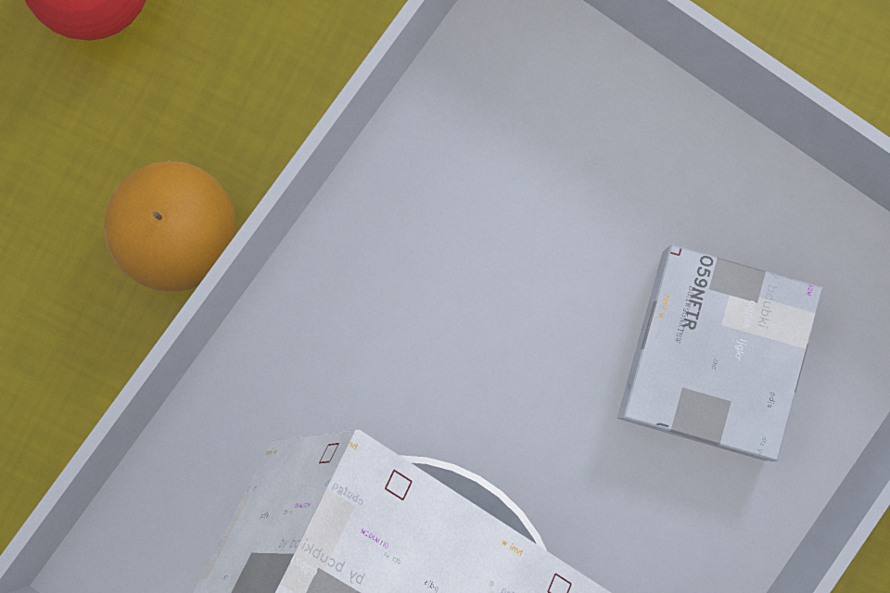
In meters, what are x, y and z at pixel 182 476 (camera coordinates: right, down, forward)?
(-0.126, 0.087, 0.723)

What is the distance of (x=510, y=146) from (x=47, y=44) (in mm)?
235

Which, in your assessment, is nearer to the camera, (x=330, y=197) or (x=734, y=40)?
(x=734, y=40)

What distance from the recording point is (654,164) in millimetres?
739

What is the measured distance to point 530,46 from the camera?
2.443 feet

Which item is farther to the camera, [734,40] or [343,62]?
[343,62]

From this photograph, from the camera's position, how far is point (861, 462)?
713 millimetres

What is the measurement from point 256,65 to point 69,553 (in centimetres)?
25.4

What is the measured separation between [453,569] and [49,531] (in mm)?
211

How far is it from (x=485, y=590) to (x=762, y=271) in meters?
0.224

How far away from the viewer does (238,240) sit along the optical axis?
2.172ft

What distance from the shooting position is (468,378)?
0.728 metres

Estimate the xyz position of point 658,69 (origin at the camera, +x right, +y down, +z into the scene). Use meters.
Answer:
(0.106, -0.112, 0.743)

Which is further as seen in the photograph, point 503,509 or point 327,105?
point 327,105

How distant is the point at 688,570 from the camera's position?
719 millimetres

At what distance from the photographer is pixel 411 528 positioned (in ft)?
1.842

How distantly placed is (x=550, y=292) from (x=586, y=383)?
47 millimetres

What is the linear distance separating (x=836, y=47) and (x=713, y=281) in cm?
14.2

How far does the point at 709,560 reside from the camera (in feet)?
2.361

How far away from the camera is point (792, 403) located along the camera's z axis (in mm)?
699

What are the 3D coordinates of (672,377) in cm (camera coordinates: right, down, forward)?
(10.6, 3.8, 70.0)
